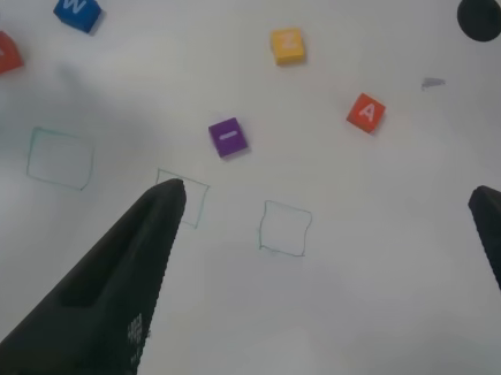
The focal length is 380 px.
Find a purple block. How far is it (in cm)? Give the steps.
Position in the image: (227, 136)
Opposite edges: (221, 121), (234, 152)
Span in the image = sqrt((234 - 221)**2 + (152 - 121)**2) = 34 px
Actual span ~ 3.3 cm
Distance = focal length * actual span / span in the image = 380 * 3.3 / 34 = 36.9 cm
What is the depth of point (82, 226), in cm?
35.8
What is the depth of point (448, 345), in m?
0.401
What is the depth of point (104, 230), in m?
0.361
